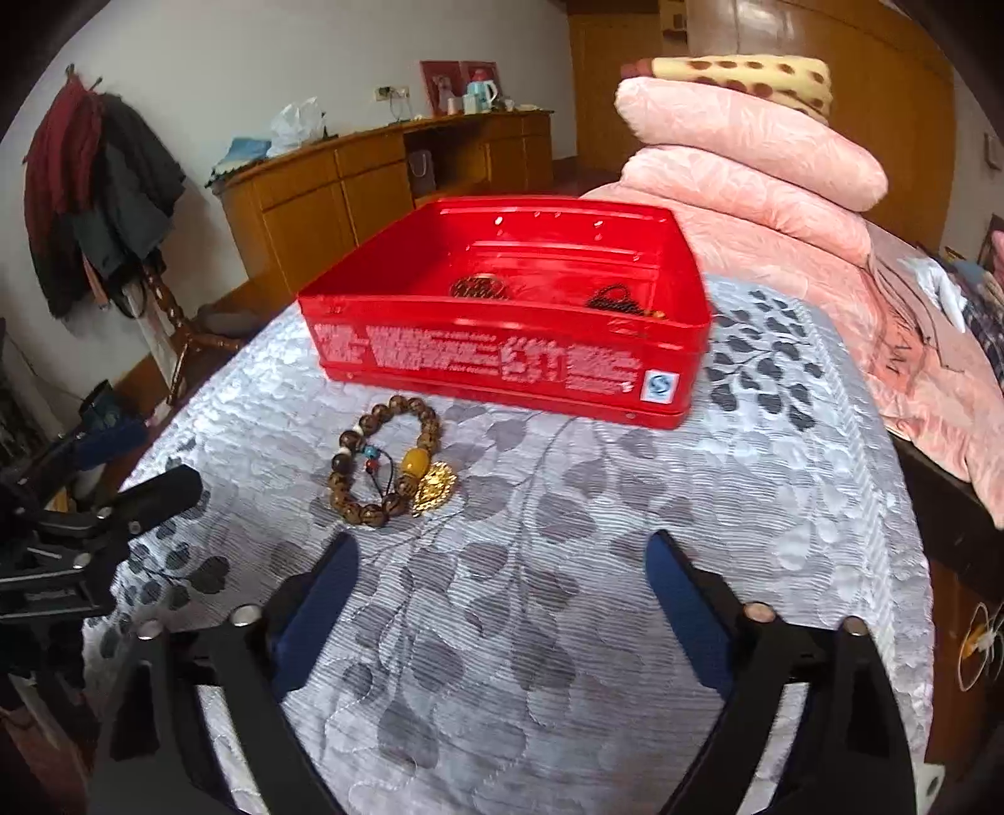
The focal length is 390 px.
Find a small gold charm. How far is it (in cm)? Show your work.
Pixel: (437, 485)
Endpoints: (428, 510), (444, 463)
Size in the image = sqrt((444 - 428)^2 + (510 - 463)^2) = 50 px
Actual size ≈ 2.4 cm
Distance = focal length * actual size / size in the image = 390 * 2.4 / 50 = 18.7 cm
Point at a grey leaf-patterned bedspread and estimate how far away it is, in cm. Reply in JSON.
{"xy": [503, 663], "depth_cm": 12.8}
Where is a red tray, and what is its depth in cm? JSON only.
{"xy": [384, 321], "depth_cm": 20.0}
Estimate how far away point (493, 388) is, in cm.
21.4
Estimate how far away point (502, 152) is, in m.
1.917
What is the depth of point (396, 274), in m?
0.314
